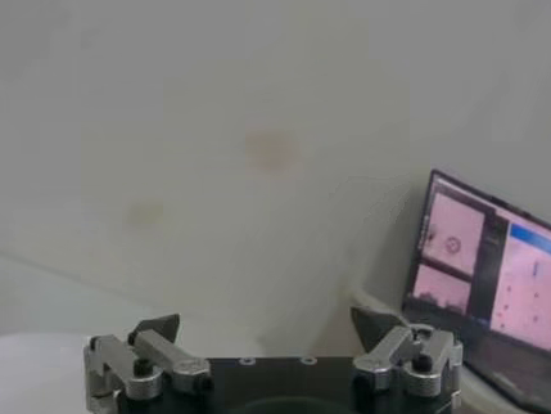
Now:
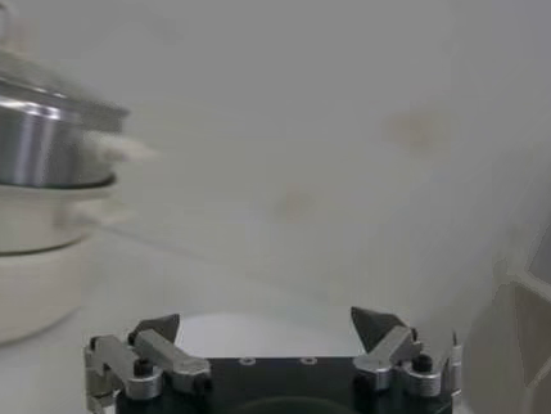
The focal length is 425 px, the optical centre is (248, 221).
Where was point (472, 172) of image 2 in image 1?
[318, 195]
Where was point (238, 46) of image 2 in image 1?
[95, 48]
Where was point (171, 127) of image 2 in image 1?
[15, 125]
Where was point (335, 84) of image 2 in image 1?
[194, 98]
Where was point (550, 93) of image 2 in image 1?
[386, 128]
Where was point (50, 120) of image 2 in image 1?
out of view
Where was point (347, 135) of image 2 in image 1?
[203, 150]
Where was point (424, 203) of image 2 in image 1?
[274, 221]
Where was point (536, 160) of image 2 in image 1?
[373, 187]
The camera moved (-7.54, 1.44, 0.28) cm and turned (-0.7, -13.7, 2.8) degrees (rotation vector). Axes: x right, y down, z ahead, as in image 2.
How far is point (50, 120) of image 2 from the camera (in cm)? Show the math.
Match in image 1: out of view, so can't triangulate
Estimated depth ≈ 32.0 cm
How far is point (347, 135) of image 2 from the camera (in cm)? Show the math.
Match in image 1: (203, 150)
Lens distortion: small
With the camera's turn undone = (203, 150) rotated by (0.7, 13.7, -2.8) degrees = (302, 144)
Disparity in x = 302 − 347 = -45 px
Pixels from centre = 302 − 248 = 54 px
Depth = (focal length × move right − pixels from centre × move ahead) ÷ disparity = (425 × (-7.54) − 54 × 0.28) ÷ (-45) = (-3204.5 − 15.12) ÷ (-45) = -3219.62 ÷ (-45) = 71.5 cm
